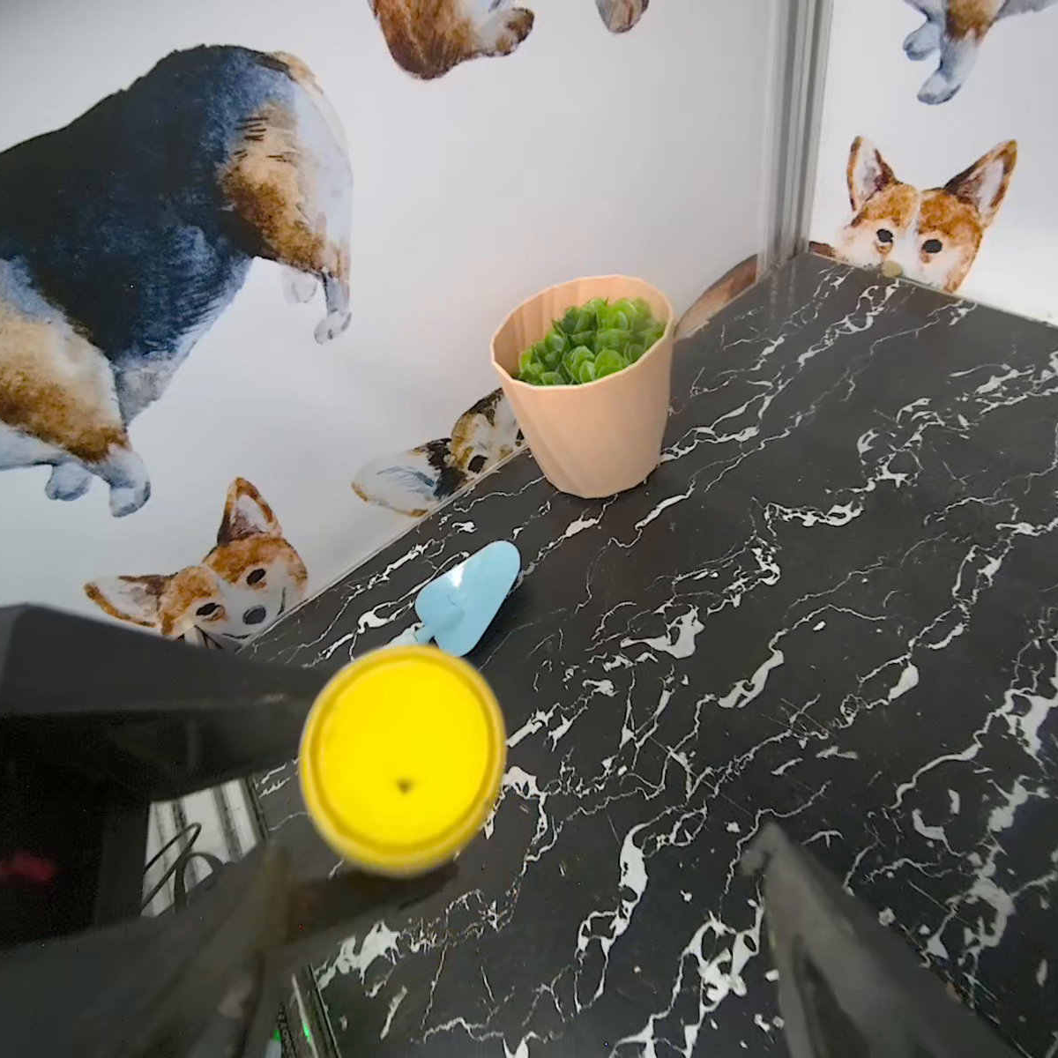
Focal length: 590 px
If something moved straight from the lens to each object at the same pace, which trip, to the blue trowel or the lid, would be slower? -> The blue trowel
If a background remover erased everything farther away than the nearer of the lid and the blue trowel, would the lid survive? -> Yes
